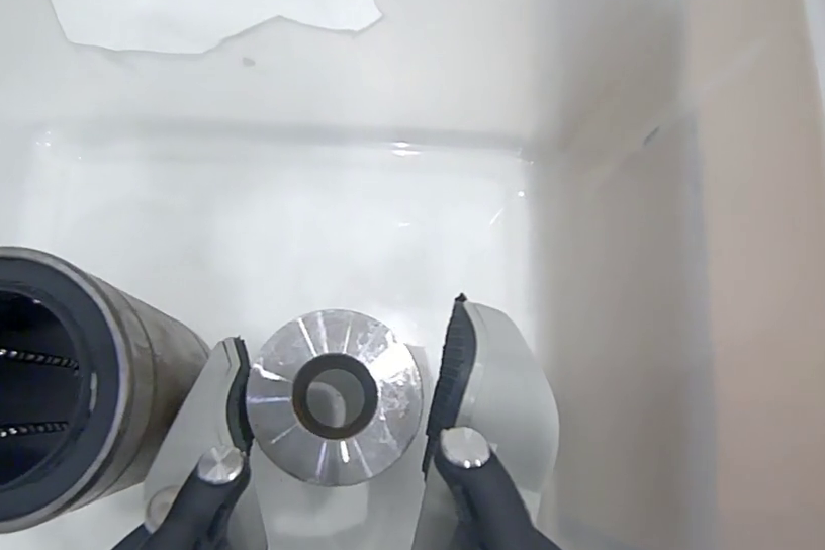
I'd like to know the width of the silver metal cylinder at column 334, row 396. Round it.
4cm, roughly.
